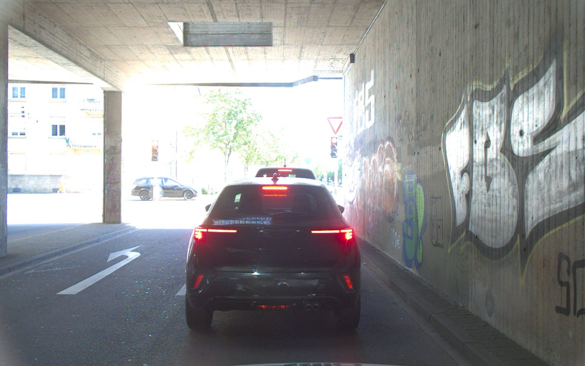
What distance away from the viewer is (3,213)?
8.72m

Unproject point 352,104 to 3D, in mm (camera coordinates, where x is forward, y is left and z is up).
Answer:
(14351, -1626, 2097)

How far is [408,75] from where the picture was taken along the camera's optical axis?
8310mm

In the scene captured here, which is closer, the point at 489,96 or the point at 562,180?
the point at 562,180

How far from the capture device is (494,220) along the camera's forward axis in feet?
16.7

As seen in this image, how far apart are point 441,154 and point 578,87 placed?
3.03m

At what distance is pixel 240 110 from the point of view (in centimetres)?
6093

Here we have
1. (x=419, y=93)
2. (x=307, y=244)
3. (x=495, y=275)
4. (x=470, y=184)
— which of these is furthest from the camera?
(x=419, y=93)

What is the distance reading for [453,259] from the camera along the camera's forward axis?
6206mm

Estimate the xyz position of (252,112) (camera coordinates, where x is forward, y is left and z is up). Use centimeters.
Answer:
(5763, 529, 753)

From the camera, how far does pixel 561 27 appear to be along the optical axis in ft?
12.7

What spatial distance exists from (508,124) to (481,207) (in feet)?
3.26

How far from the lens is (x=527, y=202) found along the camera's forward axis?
4400 mm

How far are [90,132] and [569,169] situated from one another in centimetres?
4900

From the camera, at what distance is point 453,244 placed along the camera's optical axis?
20.4 feet

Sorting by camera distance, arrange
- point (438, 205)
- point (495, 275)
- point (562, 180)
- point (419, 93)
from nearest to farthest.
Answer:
point (562, 180) → point (495, 275) → point (438, 205) → point (419, 93)

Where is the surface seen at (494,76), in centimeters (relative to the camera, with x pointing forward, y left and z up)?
(507, -203, 102)

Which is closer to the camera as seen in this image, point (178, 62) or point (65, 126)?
point (178, 62)

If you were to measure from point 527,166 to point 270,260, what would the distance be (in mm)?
2447

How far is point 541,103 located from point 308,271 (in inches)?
96.8

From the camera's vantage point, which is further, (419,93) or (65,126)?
(65,126)

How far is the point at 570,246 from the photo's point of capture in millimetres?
3744

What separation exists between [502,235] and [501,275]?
1.23 ft
